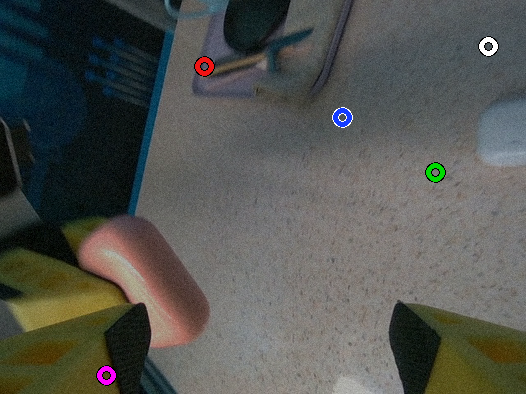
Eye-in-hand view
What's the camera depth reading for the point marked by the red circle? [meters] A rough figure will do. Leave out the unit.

0.56

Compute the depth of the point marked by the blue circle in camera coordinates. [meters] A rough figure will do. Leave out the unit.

0.33

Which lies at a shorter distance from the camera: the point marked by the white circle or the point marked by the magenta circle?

point marked by the magenta circle

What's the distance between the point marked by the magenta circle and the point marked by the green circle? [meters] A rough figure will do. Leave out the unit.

0.26

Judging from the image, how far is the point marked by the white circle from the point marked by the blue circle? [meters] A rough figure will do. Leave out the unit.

0.13

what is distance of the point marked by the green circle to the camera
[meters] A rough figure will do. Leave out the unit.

0.25

